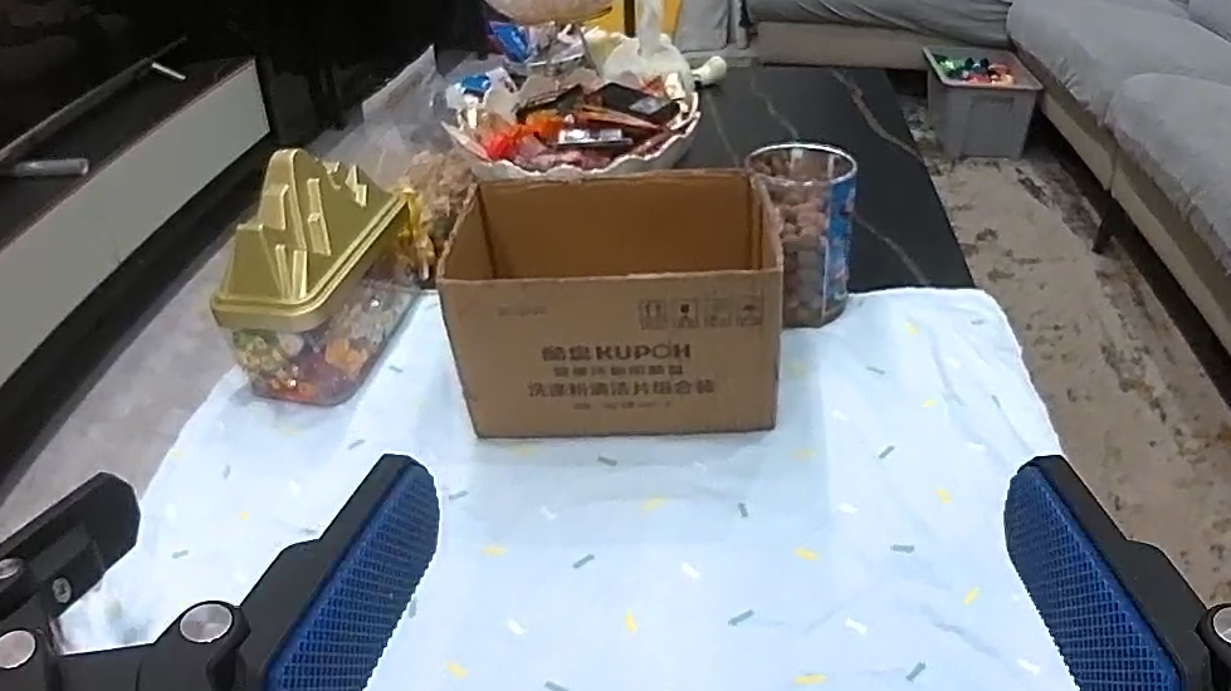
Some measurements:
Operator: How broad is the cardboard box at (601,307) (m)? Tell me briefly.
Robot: The real width of the cardboard box at (601,307) is roughly 0.23 metres.
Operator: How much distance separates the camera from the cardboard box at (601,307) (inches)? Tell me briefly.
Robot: The cardboard box at (601,307) is at a depth of 20 inches.
